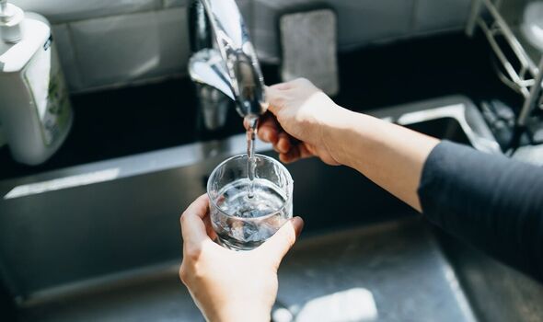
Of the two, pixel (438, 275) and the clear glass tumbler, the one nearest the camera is the clear glass tumbler.
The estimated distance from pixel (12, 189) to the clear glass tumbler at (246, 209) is 10 inches.
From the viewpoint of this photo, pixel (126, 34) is 43 inches away.
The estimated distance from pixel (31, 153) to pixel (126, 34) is 6 inches.
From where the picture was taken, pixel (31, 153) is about 40 inches away.
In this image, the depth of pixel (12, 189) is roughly 40 inches.
